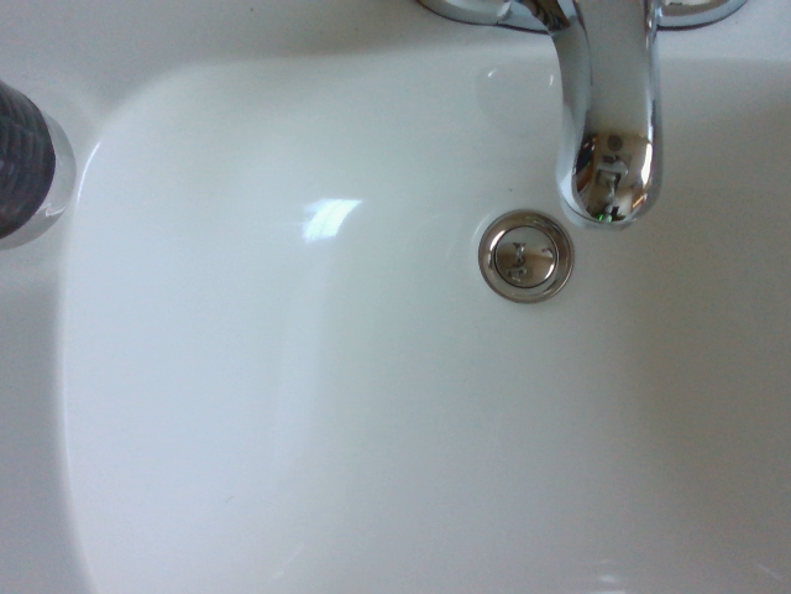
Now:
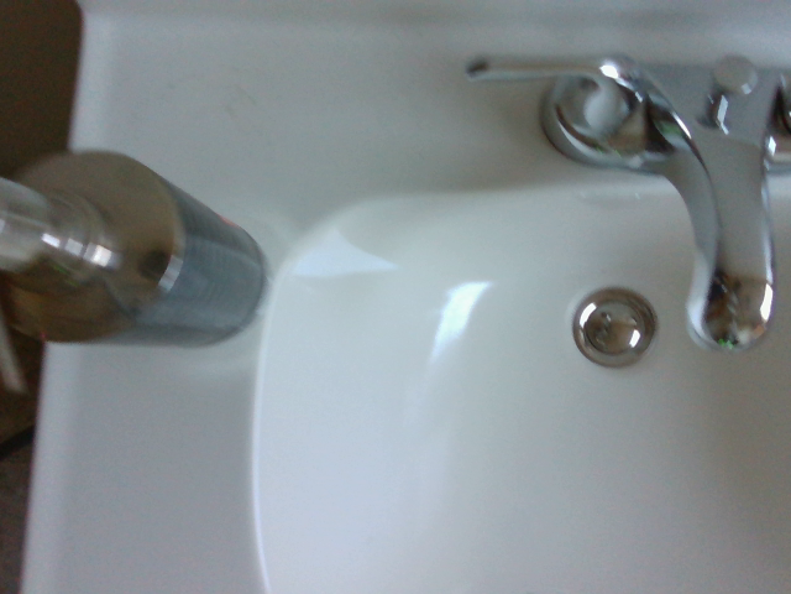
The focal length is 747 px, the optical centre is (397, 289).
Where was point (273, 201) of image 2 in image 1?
[75, 70]
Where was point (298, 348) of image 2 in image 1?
[108, 250]
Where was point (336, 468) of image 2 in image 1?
[157, 395]
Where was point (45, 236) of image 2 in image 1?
out of view
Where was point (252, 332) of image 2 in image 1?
[54, 233]
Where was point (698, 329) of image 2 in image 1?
[572, 203]
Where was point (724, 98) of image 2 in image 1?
out of view
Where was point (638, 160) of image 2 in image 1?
[512, 9]
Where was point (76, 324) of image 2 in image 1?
out of view
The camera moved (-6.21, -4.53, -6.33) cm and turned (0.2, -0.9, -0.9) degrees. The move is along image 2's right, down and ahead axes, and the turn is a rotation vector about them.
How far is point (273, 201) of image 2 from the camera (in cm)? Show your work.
Same point in image 1: (75, 70)
Lens distortion: small
Corrected for the turn = (75, 70) rotated by (-0.2, 0.9, 0.9) degrees = (93, 69)
Disparity in x = 93 - 273 = -180 px
Pixels from centre = 93 - 397 = -304 px
Depth = (focal length * move right - pixels from centre * move ahead) / disparity = (747 * (-6.21) - (-304) * (-6.33)) / (-180) = (-4638.87 - 1924.32) / (-180) = -6563.19 / (-180) = 36.5 cm
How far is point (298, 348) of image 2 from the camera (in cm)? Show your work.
Same point in image 1: (108, 250)
Lens distortion: small
Corrected for the turn = (108, 250) rotated by (-0.2, 0.9, 0.9) degrees = (122, 248)
Disparity in x = 122 - 298 = -176 px
Pixels from centre = 122 - 397 = -275 px
Depth = (focal length * move right - pixels from centre * move ahead) / disparity = (747 * (-6.21) - (-275) * (-6.33)) / (-176) = (-4638.87 - 1740.75) / (-176) = -6379.62 / (-176) = 36.2 cm
